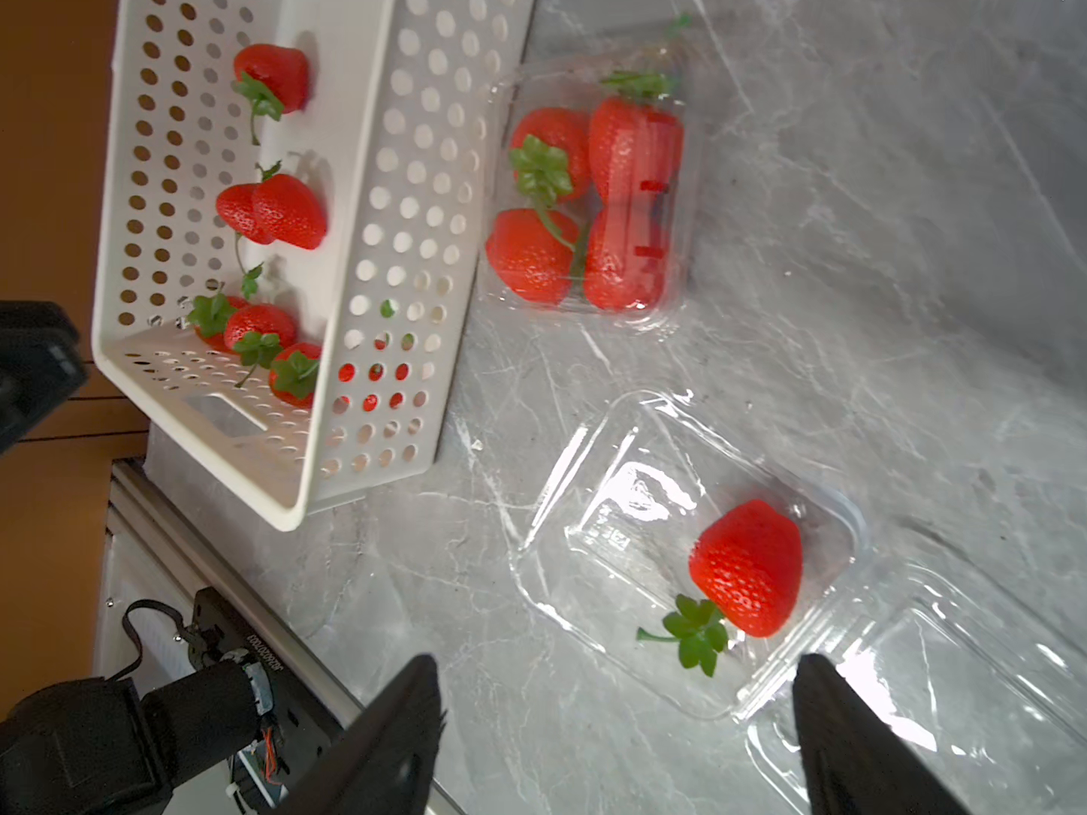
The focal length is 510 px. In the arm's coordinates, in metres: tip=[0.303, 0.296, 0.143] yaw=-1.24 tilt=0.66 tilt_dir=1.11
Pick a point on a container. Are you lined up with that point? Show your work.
Container: at (650, 475)
Going straight down, the gripper lands at: (753, 546)
Offset right in the image ≈ -0.055 m
Offset up in the image ≈ 0.015 m
Image right, in the arm's axes = (cos(yaw), sin(yaw)) = (cos(-1.24), sin(-1.24)) = (0.325, -0.946)
Image up, in the arm's axes = (-sin(yaw), cos(yaw)) = (0.946, 0.325)
Move = offset right × image right + offset up × image up = -0.055 × (0.325, -0.946) + 0.015 × (0.946, 0.325) = (-0.004, 0.057) m
Goal = tip + move = (0.303, 0.296) + (-0.004, 0.057) = (0.299, 0.353) m
Distance to move = √((-0.004)² + 0.057²) = 0.057 m
Lined up (within 0.02 m)? 0.057 ≥ 0.02, so no
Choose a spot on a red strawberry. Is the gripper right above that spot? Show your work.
Red strawberry: at (745, 565)
Going straight down, the gripper lands at: (753, 546)
Offset right in the image ≈ -0.001 m
Offset up in the image ≈ -0.006 m
Image right, in the arm's axes = (cos(yaw), sin(yaw)) = (cos(-1.24), sin(-1.24)) = (0.325, -0.946)
Image up, in the arm's axes = (-sin(yaw), cos(yaw)) = (0.946, 0.325)
Move = offset right × image right + offset up × image up = -0.001 × (0.325, -0.946) + (-0.006) × (0.946, 0.325) = (-0.006, -0.001) m
Goal = tip + move = (0.303, 0.296) + (-0.006, -0.001) = (0.297, 0.295) m
Distance to move = √((-0.006)² + (-0.001)²) = 0.006 m
Lined up (within 0.02 m)? 0.006 < 0.02, so yes
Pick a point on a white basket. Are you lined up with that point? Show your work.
White basket: at (409, 31)
Going straight down, the gripper lands at: (753, 546)
Offset right in the image ≈ -0.130 m
Offset up in the image ≈ 0.186 m
Image right, in the arm's axes = (cos(yaw), sin(yaw)) = (cos(-1.24), sin(-1.24)) = (0.325, -0.946)
Image up, in the arm's axes = (-sin(yaw), cos(yaw)) = (0.946, 0.325)
Move = offset right × image right + offset up × image up = -0.130 × (0.325, -0.946) + 0.186 × (0.946, 0.325) = (0.134, 0.183) m
Goal = tip + move = (0.303, 0.296) + (0.134, 0.183) = (0.437, 0.479) m
Distance to move = √(0.134² + 0.183²) = 0.227 m
Lined up (within 0.02 m)? 0.227 ≥ 0.02, so no
